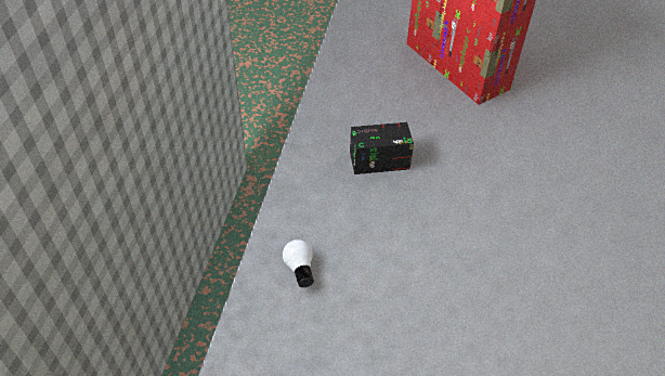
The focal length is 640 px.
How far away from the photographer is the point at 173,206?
1.160 meters

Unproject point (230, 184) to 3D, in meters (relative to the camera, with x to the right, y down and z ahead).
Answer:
(-0.235, -0.008, 1.486)

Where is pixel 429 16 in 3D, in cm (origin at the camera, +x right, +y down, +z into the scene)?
(13.2, -23.3, 86.8)

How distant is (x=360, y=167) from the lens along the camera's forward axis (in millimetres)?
764

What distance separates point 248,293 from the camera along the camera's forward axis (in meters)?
0.665

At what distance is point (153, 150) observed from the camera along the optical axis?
1.029 metres

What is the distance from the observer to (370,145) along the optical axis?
29.18 inches

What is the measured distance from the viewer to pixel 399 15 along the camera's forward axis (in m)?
0.991

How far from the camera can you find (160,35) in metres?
0.981

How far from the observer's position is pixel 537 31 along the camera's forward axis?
97.0 cm

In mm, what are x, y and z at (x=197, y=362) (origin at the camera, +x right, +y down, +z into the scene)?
(-262, 339, 1271)

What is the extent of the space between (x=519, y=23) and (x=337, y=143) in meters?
0.269

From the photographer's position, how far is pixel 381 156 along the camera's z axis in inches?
29.70
